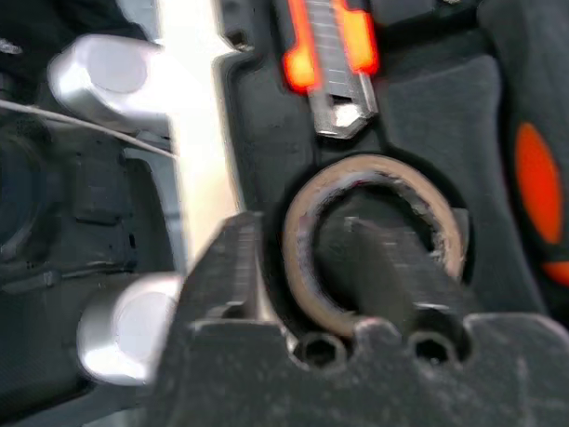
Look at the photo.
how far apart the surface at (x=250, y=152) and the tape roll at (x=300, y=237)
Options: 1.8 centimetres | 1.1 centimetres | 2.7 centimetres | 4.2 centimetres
4.2 centimetres
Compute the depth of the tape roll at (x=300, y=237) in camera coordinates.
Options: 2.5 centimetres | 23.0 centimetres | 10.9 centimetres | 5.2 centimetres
10.9 centimetres
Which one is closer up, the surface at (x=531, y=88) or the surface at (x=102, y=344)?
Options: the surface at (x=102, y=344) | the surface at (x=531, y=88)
the surface at (x=531, y=88)
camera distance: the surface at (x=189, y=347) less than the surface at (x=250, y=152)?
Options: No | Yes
Yes
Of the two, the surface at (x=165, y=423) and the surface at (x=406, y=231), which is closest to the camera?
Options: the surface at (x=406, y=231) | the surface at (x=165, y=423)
the surface at (x=165, y=423)
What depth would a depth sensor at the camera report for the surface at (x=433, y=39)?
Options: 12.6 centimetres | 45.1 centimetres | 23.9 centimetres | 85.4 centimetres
12.6 centimetres
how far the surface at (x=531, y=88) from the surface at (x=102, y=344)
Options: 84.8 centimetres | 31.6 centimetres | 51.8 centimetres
31.6 centimetres
